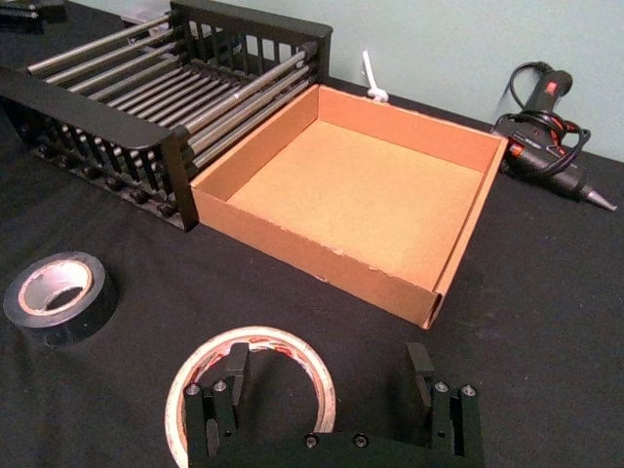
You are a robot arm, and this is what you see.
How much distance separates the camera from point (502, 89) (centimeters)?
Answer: approximately 42.0 cm
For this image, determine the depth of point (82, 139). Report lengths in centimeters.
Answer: approximately 35.7 cm
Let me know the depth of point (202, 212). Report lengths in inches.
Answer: approximately 12.0 in
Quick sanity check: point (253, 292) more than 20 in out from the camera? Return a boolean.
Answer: false
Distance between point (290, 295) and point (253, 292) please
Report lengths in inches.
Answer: approximately 1.0 in
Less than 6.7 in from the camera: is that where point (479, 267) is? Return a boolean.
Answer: false
